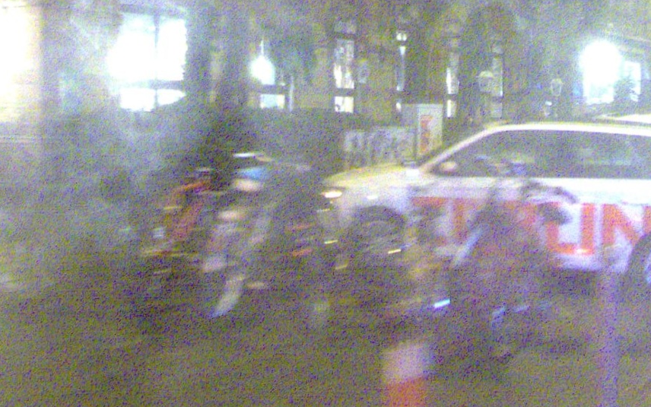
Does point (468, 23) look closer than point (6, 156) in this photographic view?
No

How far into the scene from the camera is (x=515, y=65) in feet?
76.2

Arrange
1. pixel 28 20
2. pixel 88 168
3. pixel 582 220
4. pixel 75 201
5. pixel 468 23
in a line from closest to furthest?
1. pixel 582 220
2. pixel 75 201
3. pixel 88 168
4. pixel 28 20
5. pixel 468 23

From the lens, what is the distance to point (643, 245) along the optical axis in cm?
662

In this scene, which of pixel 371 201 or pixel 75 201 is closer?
pixel 371 201

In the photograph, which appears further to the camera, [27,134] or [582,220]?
[27,134]

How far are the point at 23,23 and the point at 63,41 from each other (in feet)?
2.21

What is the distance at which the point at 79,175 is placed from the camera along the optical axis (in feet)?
35.0

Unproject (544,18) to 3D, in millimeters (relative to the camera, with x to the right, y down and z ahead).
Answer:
(6844, -5607, 23807)

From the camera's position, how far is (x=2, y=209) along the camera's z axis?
919 cm

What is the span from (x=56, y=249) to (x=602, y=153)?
495 cm

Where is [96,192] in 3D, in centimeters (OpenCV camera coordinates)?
(-322, -16, 1040)

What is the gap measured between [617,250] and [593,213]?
35 cm

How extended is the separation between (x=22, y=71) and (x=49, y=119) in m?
0.89

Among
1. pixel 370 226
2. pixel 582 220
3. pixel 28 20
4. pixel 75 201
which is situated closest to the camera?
pixel 582 220

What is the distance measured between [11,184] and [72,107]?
150 centimetres

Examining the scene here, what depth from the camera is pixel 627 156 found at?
665 centimetres

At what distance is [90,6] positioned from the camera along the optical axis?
40.1 ft

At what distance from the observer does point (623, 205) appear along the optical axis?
6584 mm

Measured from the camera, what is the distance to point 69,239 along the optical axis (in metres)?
7.40

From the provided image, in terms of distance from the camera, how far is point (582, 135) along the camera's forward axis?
6.74 meters

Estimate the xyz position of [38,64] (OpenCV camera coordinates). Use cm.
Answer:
(-461, -213, 1167)

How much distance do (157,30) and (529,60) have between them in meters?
14.1
